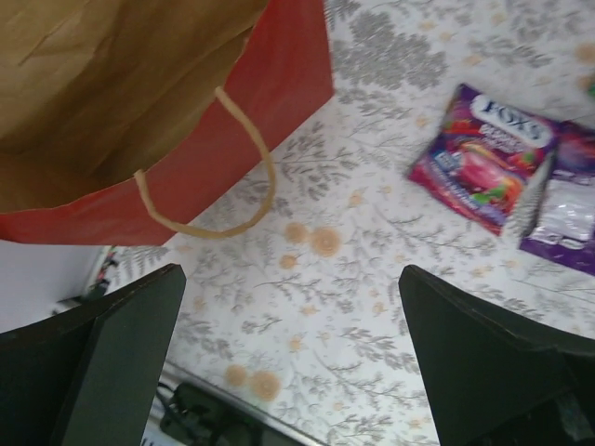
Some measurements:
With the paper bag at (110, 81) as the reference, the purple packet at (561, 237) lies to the right in the picture.
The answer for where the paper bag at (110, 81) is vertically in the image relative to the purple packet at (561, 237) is up.
